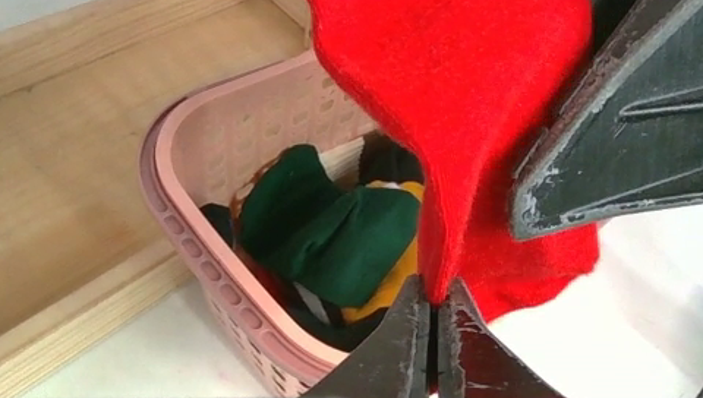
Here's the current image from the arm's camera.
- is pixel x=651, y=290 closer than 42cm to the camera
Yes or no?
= No.
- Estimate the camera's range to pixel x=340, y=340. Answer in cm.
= 37.1
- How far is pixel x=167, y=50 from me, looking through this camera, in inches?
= 23.9
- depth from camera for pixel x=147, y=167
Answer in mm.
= 334
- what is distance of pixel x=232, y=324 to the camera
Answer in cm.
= 41.8
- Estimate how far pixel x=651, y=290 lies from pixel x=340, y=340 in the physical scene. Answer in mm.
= 332
